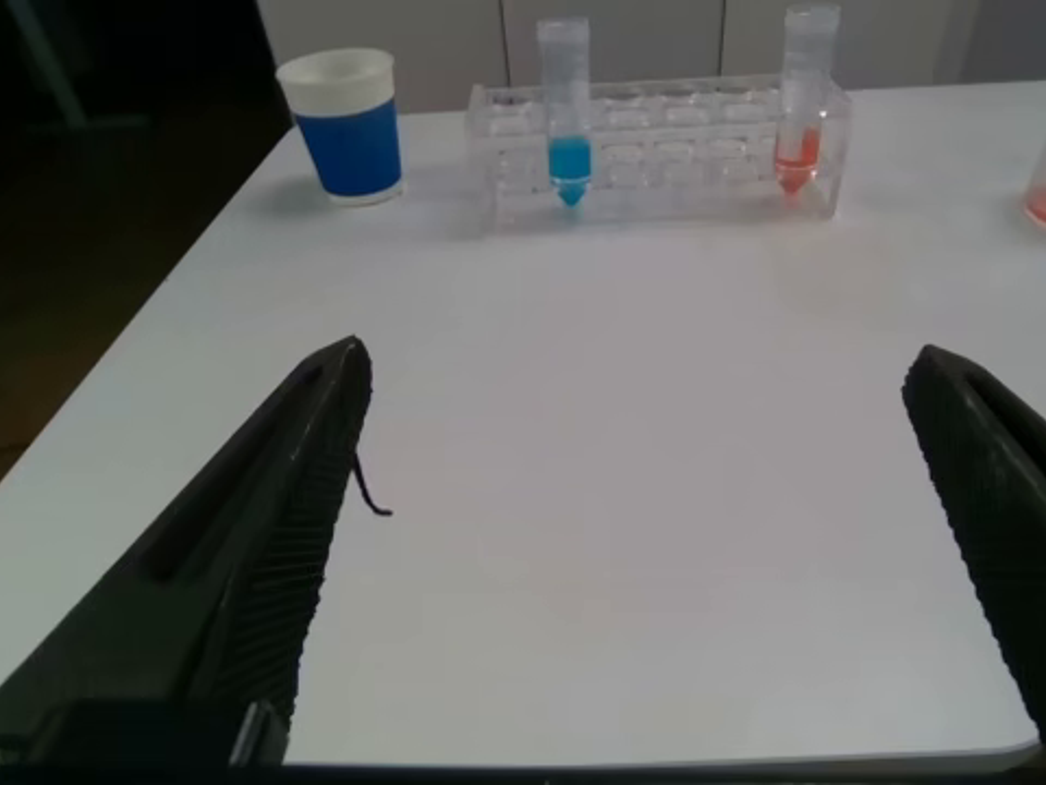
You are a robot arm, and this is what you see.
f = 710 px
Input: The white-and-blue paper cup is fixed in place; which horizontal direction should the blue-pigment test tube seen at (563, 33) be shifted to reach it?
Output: Left
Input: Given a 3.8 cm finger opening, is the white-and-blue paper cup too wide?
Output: Yep
